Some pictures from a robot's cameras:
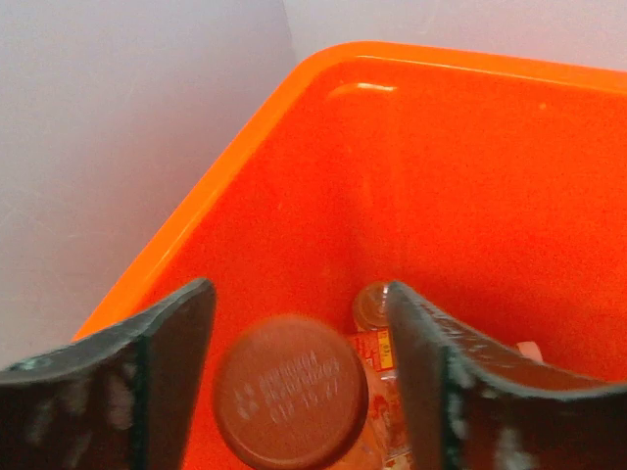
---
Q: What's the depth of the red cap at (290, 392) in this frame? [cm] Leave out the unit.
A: 12.7
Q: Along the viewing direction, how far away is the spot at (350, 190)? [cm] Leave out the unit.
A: 35.2
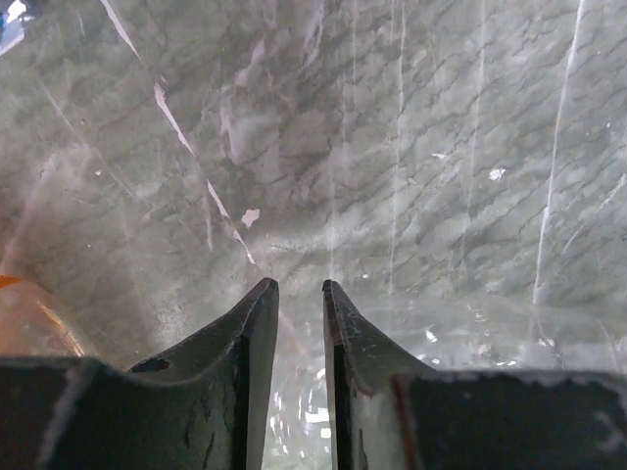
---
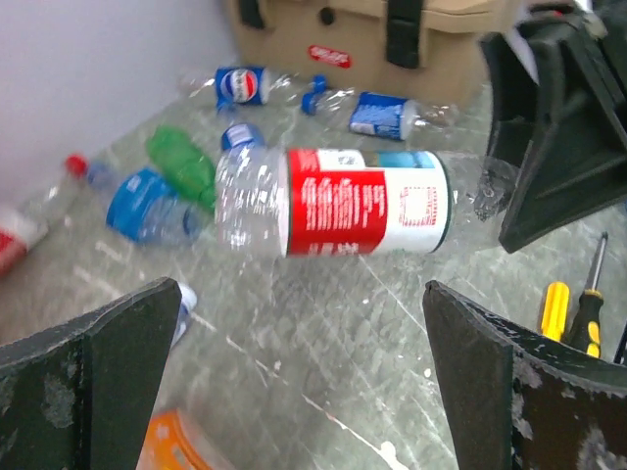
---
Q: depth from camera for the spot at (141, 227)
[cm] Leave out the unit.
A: 49.7
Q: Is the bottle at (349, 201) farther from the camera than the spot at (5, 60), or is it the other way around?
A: spot at (5, 60)
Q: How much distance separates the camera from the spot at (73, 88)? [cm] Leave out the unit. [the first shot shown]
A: 25.2
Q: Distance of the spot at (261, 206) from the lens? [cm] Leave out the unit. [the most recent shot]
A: 22.2
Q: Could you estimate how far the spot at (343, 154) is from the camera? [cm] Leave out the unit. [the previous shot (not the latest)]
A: 17.8
